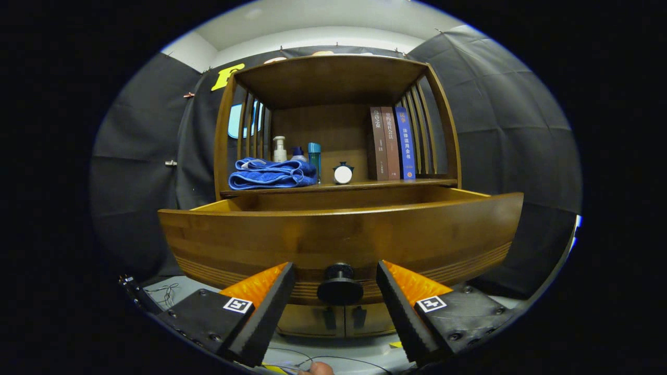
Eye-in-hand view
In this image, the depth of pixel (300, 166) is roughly 32.7 centimeters.
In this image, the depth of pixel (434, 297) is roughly 6.3 centimeters.
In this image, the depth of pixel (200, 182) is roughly 90.1 centimeters.
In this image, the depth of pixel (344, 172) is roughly 34.5 centimeters.
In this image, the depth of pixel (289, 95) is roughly 48.0 centimeters.
